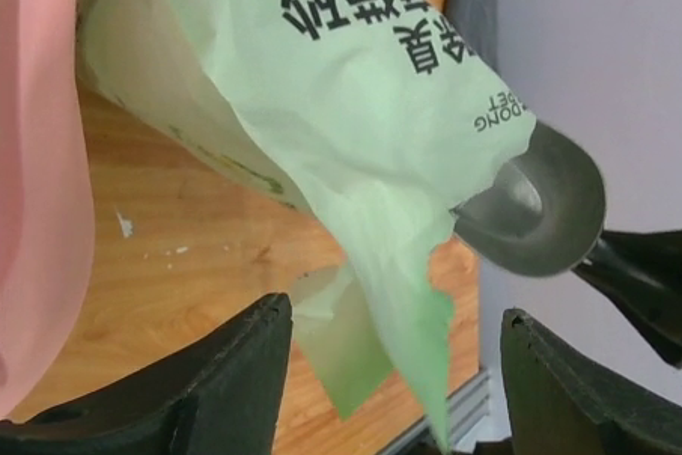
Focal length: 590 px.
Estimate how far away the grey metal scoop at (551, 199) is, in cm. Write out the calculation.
Actual size ≈ 7.8 cm
Edges: (492, 262), (591, 158)
Size in the image = sqrt((591 - 492)^2 + (262 - 158)^2) = 144 px
Depth = focal length * actual size / size in the image = 590 * 7.8 / 144 = 32.0 cm
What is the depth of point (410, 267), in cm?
19.8
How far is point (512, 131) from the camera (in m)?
0.292
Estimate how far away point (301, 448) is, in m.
0.459
